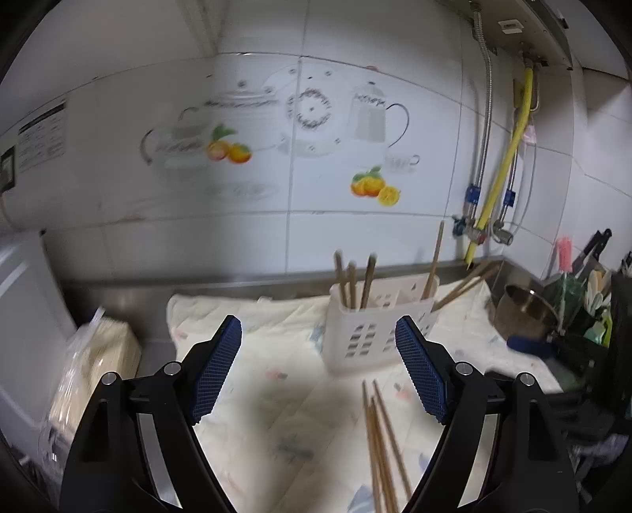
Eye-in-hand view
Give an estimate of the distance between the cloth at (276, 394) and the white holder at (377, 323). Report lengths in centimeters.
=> Approximately 17.9 centimeters.
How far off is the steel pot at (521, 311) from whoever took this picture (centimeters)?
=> Approximately 37.2 centimeters.
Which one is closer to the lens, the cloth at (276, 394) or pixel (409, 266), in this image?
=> The cloth at (276, 394).
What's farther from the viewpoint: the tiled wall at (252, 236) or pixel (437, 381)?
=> The tiled wall at (252, 236).
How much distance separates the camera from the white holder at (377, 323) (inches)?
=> Approximately 12.3 inches.
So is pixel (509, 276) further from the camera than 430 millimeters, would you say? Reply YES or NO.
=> YES.
